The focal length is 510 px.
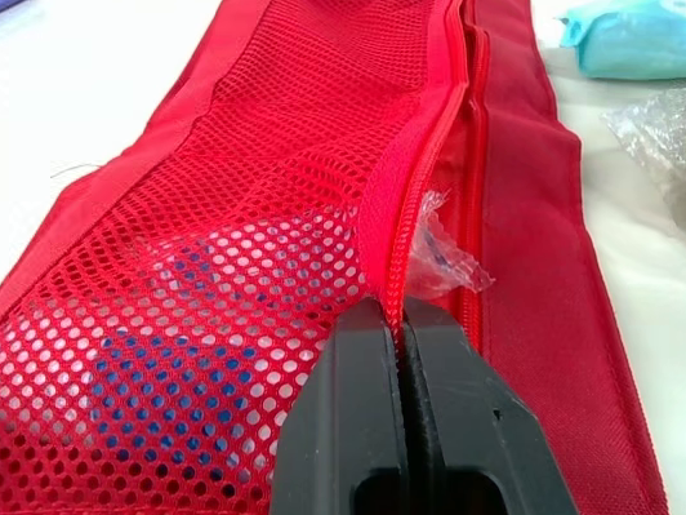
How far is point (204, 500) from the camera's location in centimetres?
9.0

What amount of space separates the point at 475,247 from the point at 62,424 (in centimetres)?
11.2

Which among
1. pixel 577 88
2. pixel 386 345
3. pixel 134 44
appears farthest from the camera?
pixel 134 44

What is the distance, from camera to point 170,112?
0.221 m

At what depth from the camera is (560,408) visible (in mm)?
114

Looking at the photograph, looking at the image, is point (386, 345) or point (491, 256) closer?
point (386, 345)

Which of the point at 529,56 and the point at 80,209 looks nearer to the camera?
the point at 80,209

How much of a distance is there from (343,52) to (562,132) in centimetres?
9.8

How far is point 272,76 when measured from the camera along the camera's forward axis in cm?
21.6

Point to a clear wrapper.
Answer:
[442,257]

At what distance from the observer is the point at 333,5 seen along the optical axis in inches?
9.93

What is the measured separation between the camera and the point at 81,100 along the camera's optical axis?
0.820 feet

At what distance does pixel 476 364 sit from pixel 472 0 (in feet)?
0.776

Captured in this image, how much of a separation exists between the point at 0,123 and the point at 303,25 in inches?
6.13

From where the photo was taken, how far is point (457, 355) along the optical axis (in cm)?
7.0

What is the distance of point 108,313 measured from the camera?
4.71 inches

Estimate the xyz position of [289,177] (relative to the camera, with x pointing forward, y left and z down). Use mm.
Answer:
(154, 16, -24)

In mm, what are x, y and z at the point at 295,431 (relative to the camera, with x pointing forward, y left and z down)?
(63, 6, 22)
